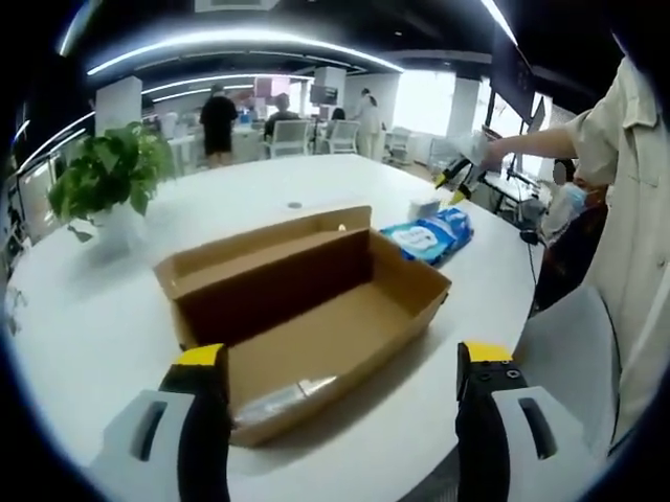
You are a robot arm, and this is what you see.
The distance between the lens and the shoe box @ column 304, row 303 is 31cm.
The spot at column 521, row 340 appears at a camera distance of 28cm.
The spot at column 336, row 435 has a depth from the camera of 17cm.
Between the spot at column 453, row 122 and the spot at column 307, row 151, the more distant from the lens is the spot at column 453, row 122.
The distance of the spot at column 307, row 151 from the shoe box @ column 304, row 303 is about 268cm.
